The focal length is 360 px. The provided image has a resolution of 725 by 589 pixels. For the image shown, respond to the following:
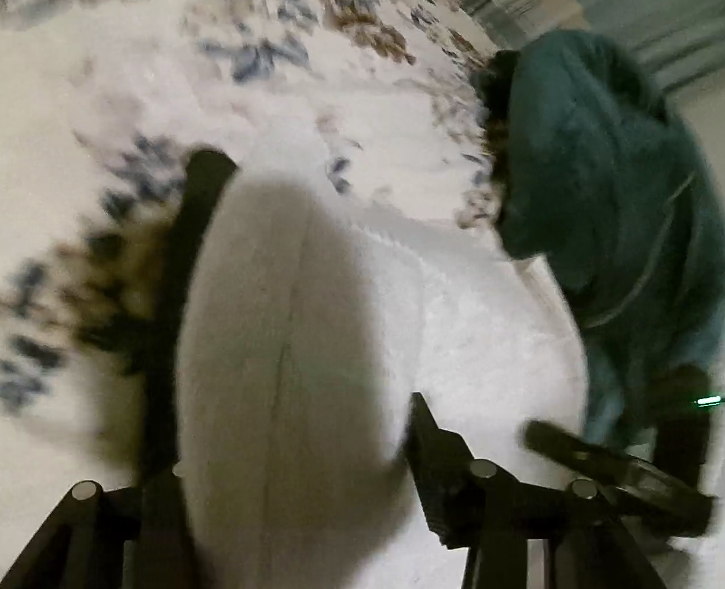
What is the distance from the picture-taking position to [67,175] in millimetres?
124

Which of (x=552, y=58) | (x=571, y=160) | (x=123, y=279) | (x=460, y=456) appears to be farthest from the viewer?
(x=552, y=58)

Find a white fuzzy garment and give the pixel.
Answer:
[292,377]

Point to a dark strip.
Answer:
(187, 273)

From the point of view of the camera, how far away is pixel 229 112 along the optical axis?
191 mm

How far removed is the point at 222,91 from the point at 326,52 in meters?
0.13

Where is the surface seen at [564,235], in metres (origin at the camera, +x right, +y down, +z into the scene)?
(0.222, -0.066, 0.340)

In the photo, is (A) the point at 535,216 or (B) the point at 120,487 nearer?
(B) the point at 120,487

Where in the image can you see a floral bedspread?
[37, 145]

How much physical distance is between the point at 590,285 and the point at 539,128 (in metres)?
0.19

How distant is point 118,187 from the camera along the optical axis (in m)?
0.14

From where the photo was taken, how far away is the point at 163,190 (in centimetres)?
15.6

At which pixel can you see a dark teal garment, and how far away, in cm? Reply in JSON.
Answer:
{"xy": [617, 204], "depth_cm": 31.1}

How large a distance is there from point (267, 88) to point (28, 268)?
0.19 meters

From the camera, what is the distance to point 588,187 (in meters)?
0.31

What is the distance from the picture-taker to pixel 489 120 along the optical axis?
422 millimetres

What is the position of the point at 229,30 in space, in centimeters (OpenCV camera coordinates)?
(-9.8, -21.1, 20.8)

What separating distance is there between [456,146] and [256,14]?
0.768 ft

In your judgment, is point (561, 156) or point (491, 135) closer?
point (561, 156)

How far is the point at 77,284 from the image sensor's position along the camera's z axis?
0.396 feet

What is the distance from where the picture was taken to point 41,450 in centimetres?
9.1
